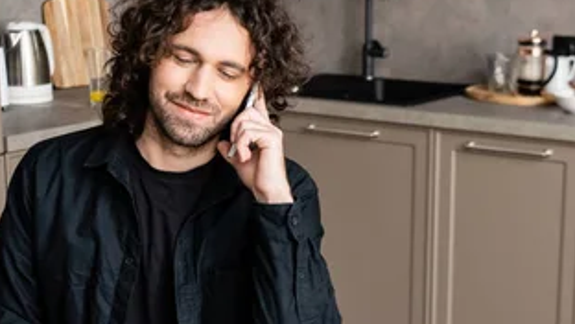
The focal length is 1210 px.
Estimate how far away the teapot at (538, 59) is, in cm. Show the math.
Endpoints: (537, 30), (531, 95)
True size ≈ 18.8 cm
Apparent size = √((537 - 531)² + (95 - 30)²) = 65 px
Depth = focal length · true size / apparent size = 1210 · 18.8 / 65 = 350.0 cm
